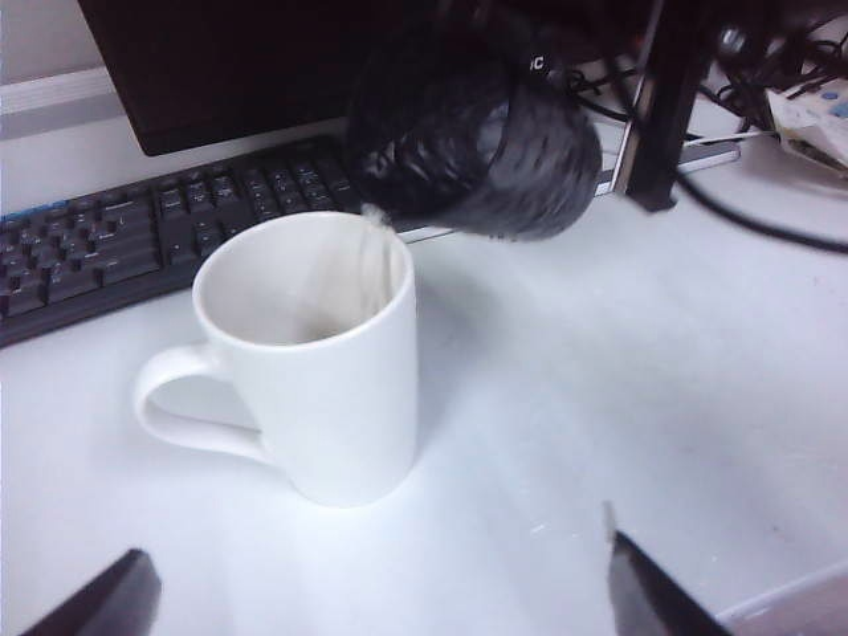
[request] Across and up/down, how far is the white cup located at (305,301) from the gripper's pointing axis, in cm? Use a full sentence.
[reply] The in-plane displacement from the gripper axis to the white cup located at (305,301) amounts to 5.3 centimeters left and 4.9 centimeters down.
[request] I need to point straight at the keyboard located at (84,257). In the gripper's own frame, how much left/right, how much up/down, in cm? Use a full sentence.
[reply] The alignment correction needed for the keyboard located at (84,257) in the gripper frame is 23.2 centimeters left and 8.2 centimeters down.
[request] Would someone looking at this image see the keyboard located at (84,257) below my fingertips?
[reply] No.
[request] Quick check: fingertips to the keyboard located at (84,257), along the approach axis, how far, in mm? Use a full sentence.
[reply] The axial distance from the jaws to the keyboard located at (84,257) is 312 millimeters.
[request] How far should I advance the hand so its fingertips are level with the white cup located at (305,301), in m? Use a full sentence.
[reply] Along where the gripper points, the separation between its tips and the white cup located at (305,301) is 0.185 meters.
